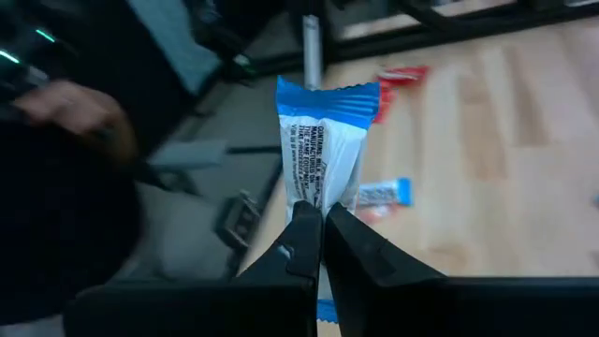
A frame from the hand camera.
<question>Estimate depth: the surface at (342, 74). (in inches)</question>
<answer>23.5</answer>
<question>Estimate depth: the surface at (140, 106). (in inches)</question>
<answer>89.8</answer>
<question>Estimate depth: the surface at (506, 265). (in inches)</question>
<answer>10.2</answer>
